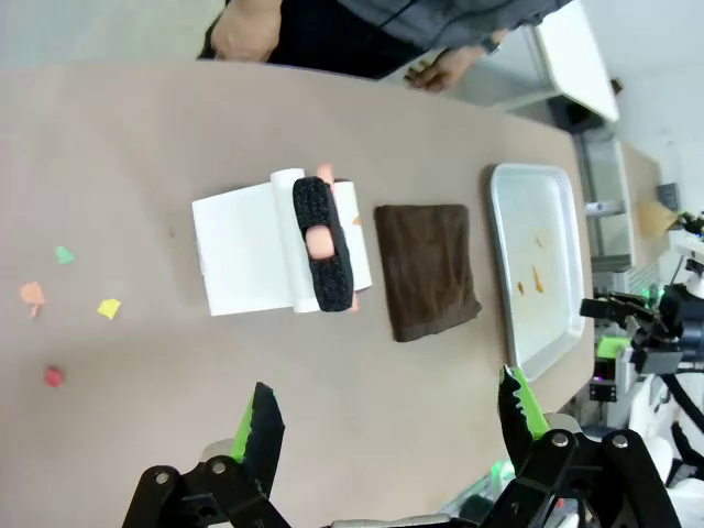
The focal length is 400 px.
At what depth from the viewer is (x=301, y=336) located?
39.4 centimetres

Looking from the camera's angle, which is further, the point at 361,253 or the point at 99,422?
the point at 361,253

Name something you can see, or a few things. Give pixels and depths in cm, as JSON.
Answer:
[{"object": "roller", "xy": [320, 243], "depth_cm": 23.0}, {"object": "cloth", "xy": [426, 271], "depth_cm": 49.1}, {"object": "scraps", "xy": [31, 294], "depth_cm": 24.0}]

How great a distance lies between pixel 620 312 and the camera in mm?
406

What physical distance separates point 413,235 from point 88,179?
0.359m

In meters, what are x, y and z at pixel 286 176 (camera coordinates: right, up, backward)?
(-0.055, 0.080, -0.284)

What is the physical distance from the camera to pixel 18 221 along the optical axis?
232 millimetres

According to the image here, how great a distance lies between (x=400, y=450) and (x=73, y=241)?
43.2 cm

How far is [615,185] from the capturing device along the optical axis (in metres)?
3.070

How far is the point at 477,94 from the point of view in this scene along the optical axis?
1804 millimetres

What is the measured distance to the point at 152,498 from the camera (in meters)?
0.084

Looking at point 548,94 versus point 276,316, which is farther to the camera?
point 548,94

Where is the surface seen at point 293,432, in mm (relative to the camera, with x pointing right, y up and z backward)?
(-69, -152, -385)

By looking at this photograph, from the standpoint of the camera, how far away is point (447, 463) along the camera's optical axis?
53.3 centimetres

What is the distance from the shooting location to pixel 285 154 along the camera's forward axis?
38.5cm

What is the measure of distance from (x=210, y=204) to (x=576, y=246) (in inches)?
29.48

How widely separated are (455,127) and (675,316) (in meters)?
0.404

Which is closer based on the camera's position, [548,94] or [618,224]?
[548,94]
